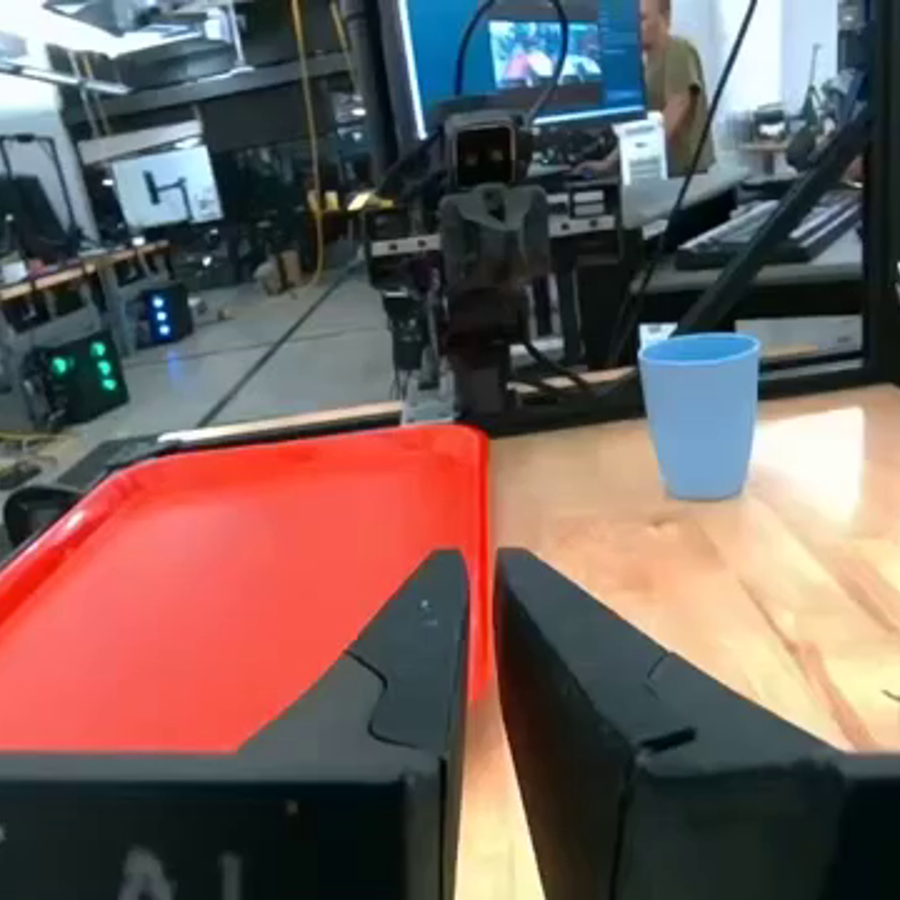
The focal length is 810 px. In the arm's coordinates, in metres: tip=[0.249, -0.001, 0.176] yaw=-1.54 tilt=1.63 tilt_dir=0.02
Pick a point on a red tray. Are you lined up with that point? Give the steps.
Red tray: pixel (151, 633)
Where the gripper would land, going straight down: below the picture
Gap right in the picture ≈ -0.200 m
Gap up in the picture ≈ 0.347 m
Picture right, in the arm's axes = (cos(yaw), sin(yaw)) = (cos(-1.54), sin(-1.54)) = (0.031, -1.000)
Picture up, in the arm's axes = (-sin(yaw), cos(yaw)) = (1.000, 0.031)
Move = gap right × picture right + gap up × picture up = -0.200 × (0.031, -1.000) + 0.347 × (1.000, 0.031) = (0.341, 0.211) m
New position = tip + move = (0.249, -0.001) + (0.341, 0.211) = (0.590, 0.210) m
Distance to move = √(0.341² + 0.211²) = 0.401 m
Lined up (within 0.02 m)? 0.401 ≥ 0.02, so no
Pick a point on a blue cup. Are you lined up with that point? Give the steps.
Blue cup: pixel (701, 366)
Where the gripper would land, going straight down: below the picture
Gap right in the picture ≈ 0.165 m
Gap up in the picture ≈ 0.405 m
Picture right, in the arm's axes = (cos(yaw), sin(yaw)) = (cos(-1.54), sin(-1.54)) = (0.031, -1.000)
Picture up, in the arm's axes = (-sin(yaw), cos(yaw)) = (1.000, 0.031)
Move = gap right × picture right + gap up × picture up = 0.165 × (0.031, -1.000) + 0.405 × (1.000, 0.031) = (0.410, -0.152) m
New position = tip + move = (0.249, -0.001) + (0.410, -0.152) = (0.659, -0.153) m
Distance to move = √(0.410² + (-0.152)²) = 0.437 m
Lined up (within 0.02 m)? 0.437 ≥ 0.02, so no
